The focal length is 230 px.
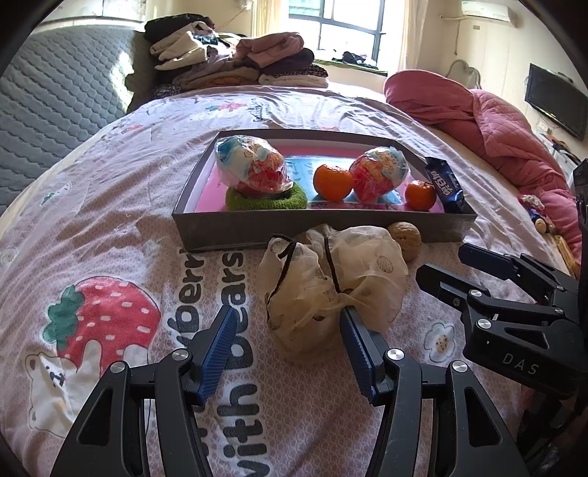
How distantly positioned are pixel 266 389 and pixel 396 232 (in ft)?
0.471

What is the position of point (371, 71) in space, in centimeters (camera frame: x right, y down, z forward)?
(102.2, -226.7, 204.8)

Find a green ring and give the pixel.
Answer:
[266, 200]

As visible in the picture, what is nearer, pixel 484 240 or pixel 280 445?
pixel 280 445

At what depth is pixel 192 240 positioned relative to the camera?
17.0cm

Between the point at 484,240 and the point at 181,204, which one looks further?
the point at 484,240

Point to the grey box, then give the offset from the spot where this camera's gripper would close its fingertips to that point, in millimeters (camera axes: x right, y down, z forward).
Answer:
[245,230], offset (-34, -51, 37)

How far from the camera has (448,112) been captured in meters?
0.568

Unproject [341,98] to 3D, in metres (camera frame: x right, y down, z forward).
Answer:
(0.178, -0.536, 0.651)

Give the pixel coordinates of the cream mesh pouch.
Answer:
[330, 278]

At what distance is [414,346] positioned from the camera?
0.412ft

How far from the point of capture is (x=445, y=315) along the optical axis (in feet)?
0.456

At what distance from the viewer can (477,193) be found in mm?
300

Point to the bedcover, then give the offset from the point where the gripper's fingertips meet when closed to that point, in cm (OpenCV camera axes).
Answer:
(110, 239), offset (-18.1, -4.7, 4.4)

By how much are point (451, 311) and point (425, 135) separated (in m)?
0.546

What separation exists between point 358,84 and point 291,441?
10.362 ft

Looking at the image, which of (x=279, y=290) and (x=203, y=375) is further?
(x=279, y=290)

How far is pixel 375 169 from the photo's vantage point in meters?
0.205

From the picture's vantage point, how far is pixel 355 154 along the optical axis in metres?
0.327

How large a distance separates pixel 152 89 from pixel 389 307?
1.400m

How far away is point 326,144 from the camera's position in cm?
33.5
